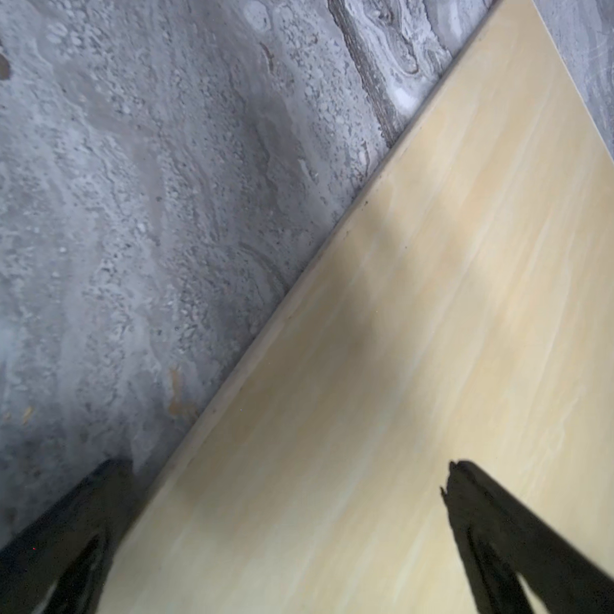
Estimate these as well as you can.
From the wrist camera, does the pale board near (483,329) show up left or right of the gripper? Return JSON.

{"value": "right"}

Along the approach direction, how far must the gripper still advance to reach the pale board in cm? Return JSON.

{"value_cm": 6.7}

